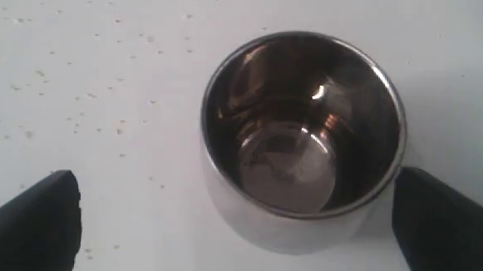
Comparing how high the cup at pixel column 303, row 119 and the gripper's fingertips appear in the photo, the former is higher.
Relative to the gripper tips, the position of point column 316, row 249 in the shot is lower.
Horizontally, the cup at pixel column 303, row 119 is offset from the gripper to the right.
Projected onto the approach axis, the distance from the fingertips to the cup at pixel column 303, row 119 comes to 0.09m.
